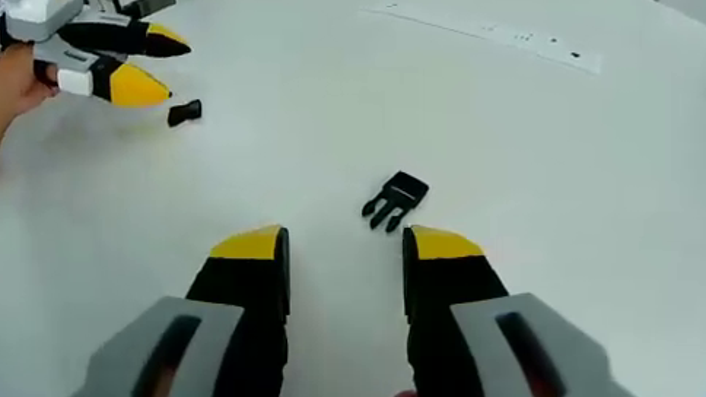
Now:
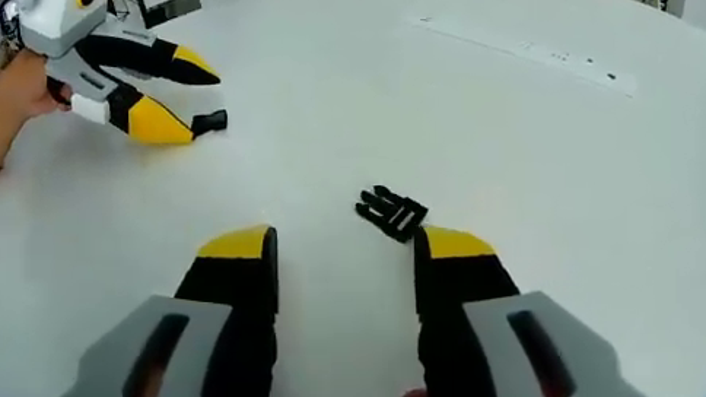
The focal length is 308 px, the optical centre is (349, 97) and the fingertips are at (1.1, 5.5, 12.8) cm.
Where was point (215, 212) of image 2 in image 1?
[199, 201]
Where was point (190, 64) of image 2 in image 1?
[163, 37]
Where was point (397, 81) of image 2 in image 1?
[366, 67]
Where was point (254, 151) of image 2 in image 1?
[232, 140]
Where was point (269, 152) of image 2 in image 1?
[245, 140]
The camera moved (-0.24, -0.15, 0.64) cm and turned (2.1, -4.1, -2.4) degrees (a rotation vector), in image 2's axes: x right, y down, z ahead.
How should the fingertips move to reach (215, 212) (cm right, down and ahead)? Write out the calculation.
Same point in image 1: (199, 201)
Lens distortion: too large to triangulate
Estimated depth ~ 14.9 cm
Right of the camera ~ -7.3 cm
Down from the camera ~ 6.3 cm
Offset = (right, down, depth) - fingertips = (-7.3, 6.3, 14.9) - (1.1, 5.5, 12.8) = (-8.4, 0.8, 2.1) cm
If I closed now, would that point be between the fingertips? no
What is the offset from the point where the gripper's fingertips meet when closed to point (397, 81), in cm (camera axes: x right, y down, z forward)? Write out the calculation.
Same point in image 1: (366, 67)
Lens distortion: small
Corrected for the turn = (366, 67) rotated by (-2.1, 4.1, 2.4) degrees = (389, 79)
Disparity in x = 389 - 397 = -8 px, too small to triangulate
Estimated depth ~ 25.0 cm
Right of the camera = (x - centre x) * depth / focal length = (397 - 349) * 25.0 / 308 = 3.9 cm
Down from the camera = (y - centre y) * depth / focal length = (81 - 97) * 25.0 / 308 = -1.3 cm
Offset = (right, down, depth) - fingertips = (3.9, -1.3, 25.0) - (1.1, 5.5, 12.8) = (2.8, -6.8, 12.2) cm
If I closed now, would that point be between the fingertips? no
